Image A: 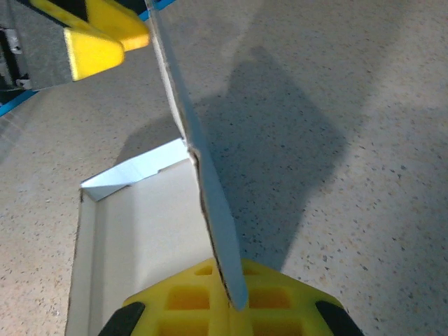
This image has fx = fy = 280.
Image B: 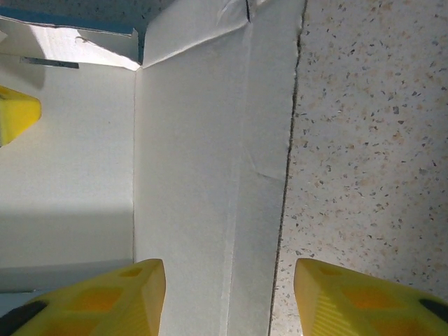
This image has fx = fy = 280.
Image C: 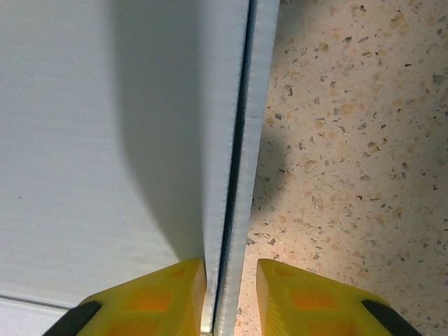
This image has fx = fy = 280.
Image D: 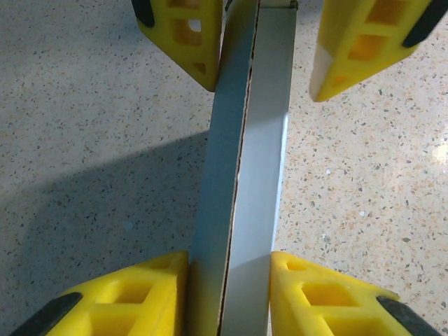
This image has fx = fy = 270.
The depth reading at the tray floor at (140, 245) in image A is 272 millimeters.
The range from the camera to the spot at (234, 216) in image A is 258 millimeters.
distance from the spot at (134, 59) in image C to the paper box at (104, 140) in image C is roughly 27 millimeters
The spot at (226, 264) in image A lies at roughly 68 millimeters from the camera.
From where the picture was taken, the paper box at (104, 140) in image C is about 87 millimeters away.
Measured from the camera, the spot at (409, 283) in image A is 187 millimeters away.
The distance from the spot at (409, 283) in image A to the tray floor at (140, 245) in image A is 228 millimeters.
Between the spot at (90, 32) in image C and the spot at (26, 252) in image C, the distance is 81 millimeters.
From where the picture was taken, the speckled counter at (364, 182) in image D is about 219 millimeters away.
